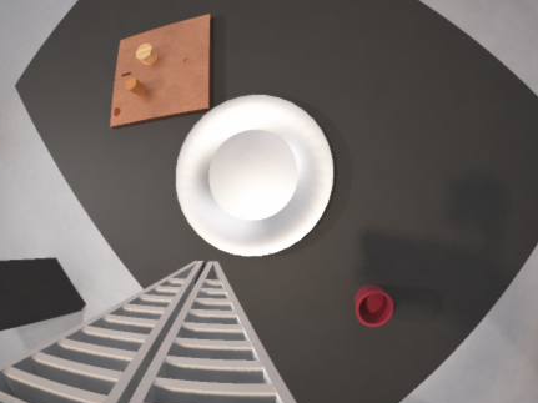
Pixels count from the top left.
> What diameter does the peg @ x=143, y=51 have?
3.1 centimeters
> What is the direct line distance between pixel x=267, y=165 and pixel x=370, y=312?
24.5 centimeters
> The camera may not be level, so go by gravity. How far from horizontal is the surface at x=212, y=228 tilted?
13 deg
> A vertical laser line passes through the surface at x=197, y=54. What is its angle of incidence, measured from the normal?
0 deg
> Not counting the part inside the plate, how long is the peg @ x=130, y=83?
3.0 centimeters
